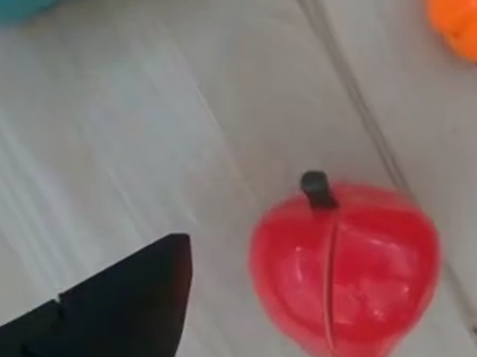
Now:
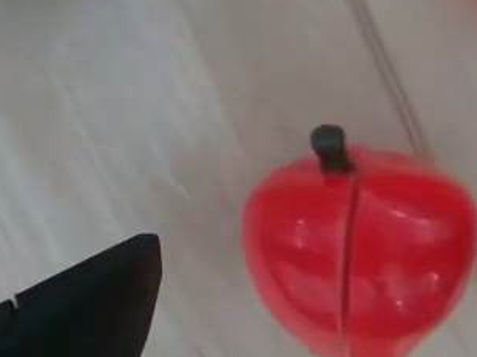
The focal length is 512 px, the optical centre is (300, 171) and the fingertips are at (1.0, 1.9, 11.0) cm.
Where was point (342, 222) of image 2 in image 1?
[327, 250]
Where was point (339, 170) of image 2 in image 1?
[325, 207]
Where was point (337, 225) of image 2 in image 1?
[324, 252]
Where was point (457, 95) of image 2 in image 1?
[426, 133]
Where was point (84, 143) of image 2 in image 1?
[115, 186]
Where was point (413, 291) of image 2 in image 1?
[388, 303]
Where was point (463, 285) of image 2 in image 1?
[428, 297]
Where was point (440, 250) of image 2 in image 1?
[409, 269]
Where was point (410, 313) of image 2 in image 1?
[387, 320]
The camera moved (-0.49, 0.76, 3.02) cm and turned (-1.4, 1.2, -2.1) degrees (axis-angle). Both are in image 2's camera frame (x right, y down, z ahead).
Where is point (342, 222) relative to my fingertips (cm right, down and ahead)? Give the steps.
Match in image 1: (327, 250)
Lens distortion: small
With the camera's turn undone = (327, 250) rotated by (1.4, -1.2, 2.1) degrees = (314, 238)
Shift in x = 314 - 342 = -28 px
Pixels from centre = 314 - 300 = 14 px
Depth = (focal length * move right - pixels from centre * move ahead) / shift = (512 * (-0.49) - 14 * 3.02) / (-28) = (-250.88 - 42.28) / (-28) = -293.16 / (-28) = 10.5 cm
Right of the camera = (x - centre x) * depth / focal length = (342 - 300) * 10.5 / 512 = 0.9 cm
Down from the camera = (y - centre y) * depth / focal length = (222 - 171) * 10.5 / 512 = 1.0 cm
Offset = (right, down, depth) - fingertips = (0.9, 1.0, 10.5) - (1.0, 1.9, 11.0) = (-0.1, -0.9, -0.5) cm
Would the fingertips close on that exact spot? yes
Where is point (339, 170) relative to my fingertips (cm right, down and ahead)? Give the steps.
Match in image 1: (325, 207)
Lens distortion: small
With the camera's turn undone = (325, 207) rotated by (1.4, -1.2, 2.1) degrees = (313, 195)
Shift in x = 313 - 339 = -26 px
Pixels from centre = 313 - 300 = 13 px
Depth = (focal length * move right - pixels from centre * move ahead) / shift = (512 * (-0.49) - 13 * 3.02) / (-26) = (-250.88 - 39.26) / (-26) = -290.14 / (-26) = 11.2 cm
Right of the camera = (x - centre x) * depth / focal length = (339 - 300) * 11.2 / 512 = 0.9 cm
Down from the camera = (y - centre y) * depth / focal length = (170 - 171) * 11.2 / 512 = 0.0 cm
Offset = (right, down, depth) - fingertips = (0.9, 0.0, 11.2) - (1.0, 1.9, 11.0) = (-0.1, -1.9, 0.2) cm
Would the fingertips close on that exact spot? maybe
